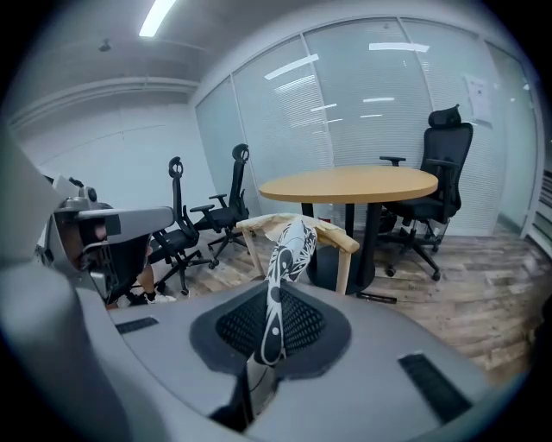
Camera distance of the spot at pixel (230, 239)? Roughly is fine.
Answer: about 145 centimeters
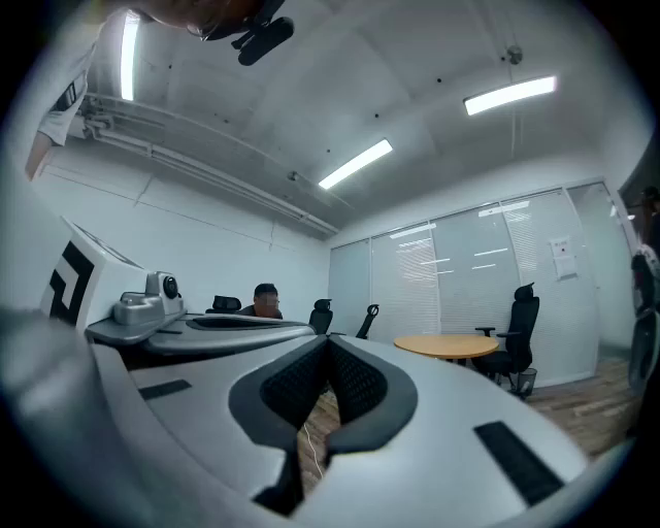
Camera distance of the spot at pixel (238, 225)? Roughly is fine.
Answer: about 254 centimeters
